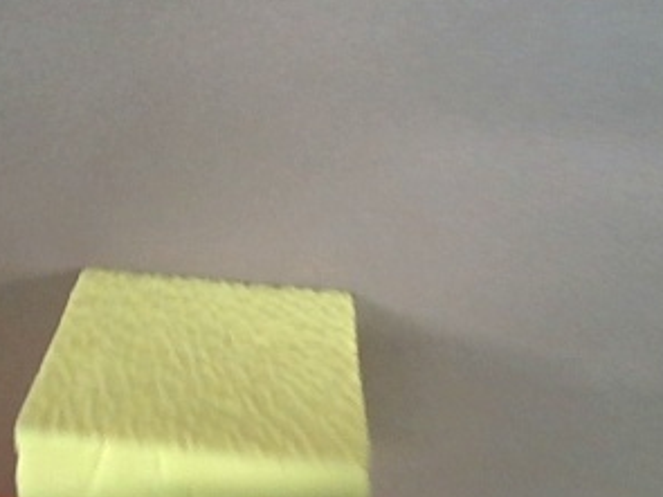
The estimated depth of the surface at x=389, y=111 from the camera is 176mm.
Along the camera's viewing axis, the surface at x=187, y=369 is 156mm out.
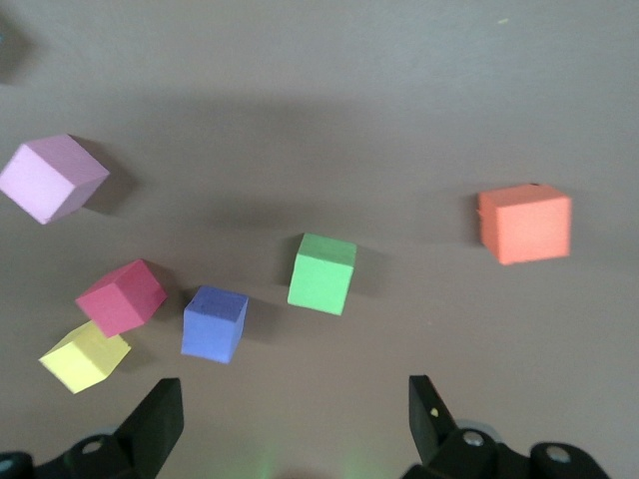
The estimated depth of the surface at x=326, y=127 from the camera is 393mm.
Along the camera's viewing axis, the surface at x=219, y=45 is 372mm out.
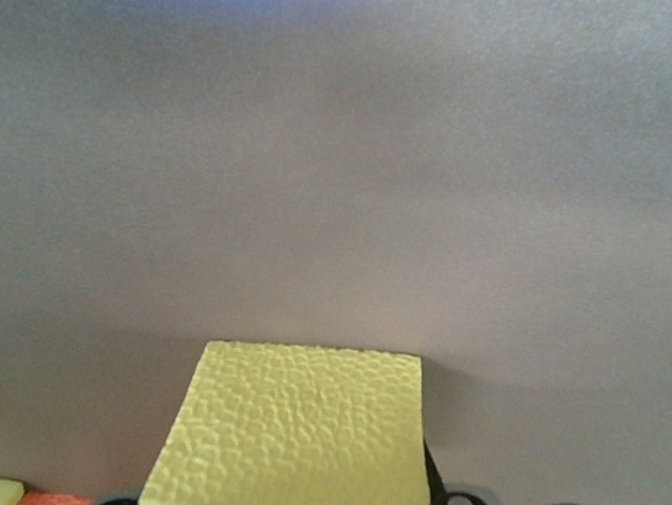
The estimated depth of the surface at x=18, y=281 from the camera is 158mm.
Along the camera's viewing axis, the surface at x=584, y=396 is 162mm out.
